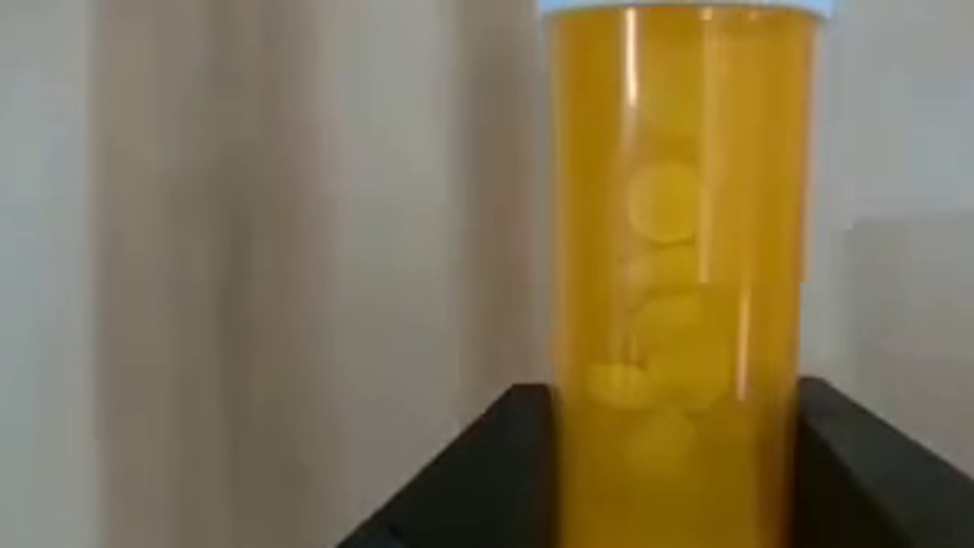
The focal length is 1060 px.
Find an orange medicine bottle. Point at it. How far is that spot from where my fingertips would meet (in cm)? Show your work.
Where the fingertips would meet: at (654, 427), depth ≈ 10.9 cm
Orange medicine bottle: at (687, 310), depth ≈ 8.9 cm
Ahead = object depth − fingertip depth = 8.9 − 10.9 = -2.0 cm
Right of the fingertips ≈ 0.1 cm
Down from the fingertips ≈ -1.3 cm
Distance = √(ahead² + right² + down²) = √((-2.0)² + 0.1² + (-1.3)²) = 2.4 cm
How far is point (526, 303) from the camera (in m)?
0.121
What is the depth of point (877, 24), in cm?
12.2
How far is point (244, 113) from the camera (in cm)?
12.4
